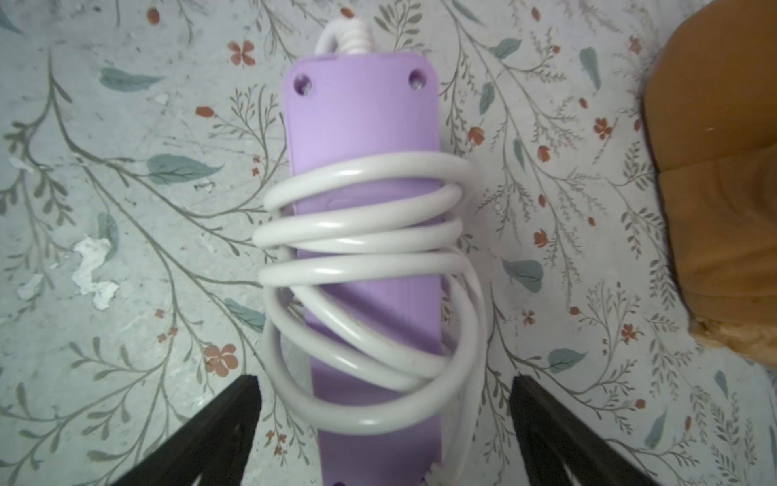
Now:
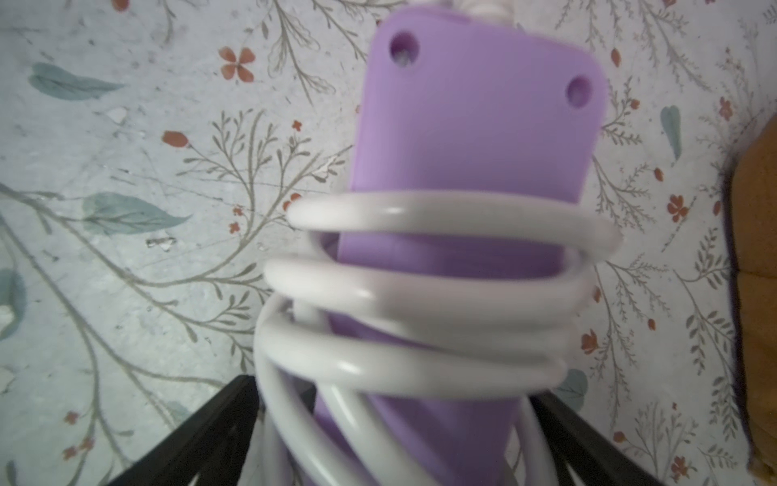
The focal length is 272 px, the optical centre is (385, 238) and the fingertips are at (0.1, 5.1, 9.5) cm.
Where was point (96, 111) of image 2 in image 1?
[147, 98]
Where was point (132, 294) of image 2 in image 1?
[189, 224]
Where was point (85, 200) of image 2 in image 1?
[148, 161]
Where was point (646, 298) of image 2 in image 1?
[584, 201]
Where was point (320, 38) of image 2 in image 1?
[300, 26]
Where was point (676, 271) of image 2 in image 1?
[608, 178]
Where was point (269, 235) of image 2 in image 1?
[281, 175]
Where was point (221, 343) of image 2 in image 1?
[256, 255]
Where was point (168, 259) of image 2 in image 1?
[211, 198]
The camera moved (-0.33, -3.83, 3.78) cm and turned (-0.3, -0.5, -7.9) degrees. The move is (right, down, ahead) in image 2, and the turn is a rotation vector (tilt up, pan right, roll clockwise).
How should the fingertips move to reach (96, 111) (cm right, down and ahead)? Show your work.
Match in image 1: (147, 98)
Lens distortion: small
Without the rotation = (147, 98) rotated by (0.3, 0.5, 7.9) degrees = (172, 66)
Shift in x = 172 − 96 = 76 px
Pixels from centre = 172 − 385 = -213 px
Depth = (focal length × move right − pixels from centre × move ahead) ÷ shift = (272 × (-0.33) − (-213) × 3.78) ÷ 76 = (-89.76 − (-805.14)) ÷ 76 = 715.38 ÷ 76 = 9.4 cm
Right of the camera ≈ -10.0 cm
Down from the camera ≈ -4.1 cm
From the fingertips = (right, down, depth) − fingertips = (-10.0, -4.1, 9.4) − (0.1, 5.1, 9.5) = (-10.1, -9.2, -0.1) cm
Between the fingers? no
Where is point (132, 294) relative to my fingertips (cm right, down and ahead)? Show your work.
Match in image 1: (189, 224)
Lens distortion: small
Without the rotation = (189, 224) rotated by (0.3, 0.5, 7.9) degrees = (196, 196)
Shift in y = 196 − 294 = -98 px
Pixels from centre = 196 − 238 = -42 px
Depth = (focal length × move down − pixels from centre × move ahead) ÷ shift = (272 × (-3.83) − (-42) × 3.78) ÷ (-98) = (-1041.76 − (-158.76)) ÷ (-98) = -883 ÷ (-98) = 9.0 cm
Right of the camera ≈ -8.4 cm
Down from the camera ≈ 1.7 cm
From the fingertips = (right, down, depth) − fingertips = (-8.4, 1.7, 9.0) − (0.1, 5.1, 9.5) = (-8.5, -3.4, -0.5) cm
Between the fingers? no
